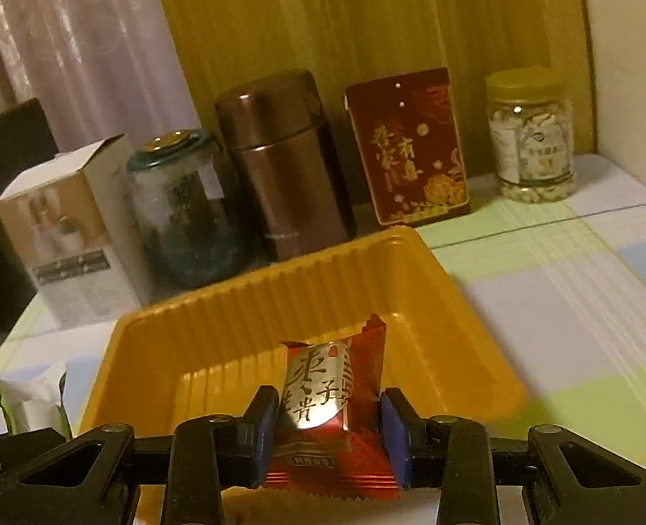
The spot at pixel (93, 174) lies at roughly 18.0 inches from the camera.
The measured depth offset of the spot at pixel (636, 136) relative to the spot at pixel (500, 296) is 3.3 inches.
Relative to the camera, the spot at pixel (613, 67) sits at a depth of 18.7 inches.
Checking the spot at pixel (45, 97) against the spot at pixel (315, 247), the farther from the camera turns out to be the spot at pixel (45, 97).
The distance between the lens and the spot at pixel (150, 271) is 21.5 inches.
